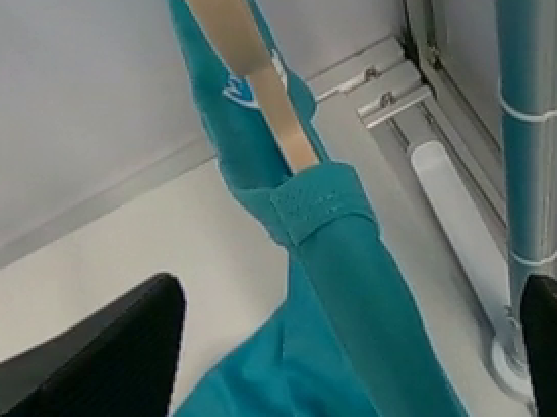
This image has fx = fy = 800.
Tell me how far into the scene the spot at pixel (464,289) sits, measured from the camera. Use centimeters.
Roughly 58.2 centimeters.
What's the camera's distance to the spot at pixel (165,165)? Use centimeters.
Roughly 68.0 centimeters.
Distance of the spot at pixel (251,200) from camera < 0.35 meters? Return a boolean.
True
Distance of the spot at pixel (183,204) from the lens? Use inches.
Roughly 26.1 inches.
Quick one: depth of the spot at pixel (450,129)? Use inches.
Roughly 25.6 inches.
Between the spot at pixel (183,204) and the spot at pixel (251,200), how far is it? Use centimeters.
Roughly 48.3 centimeters.
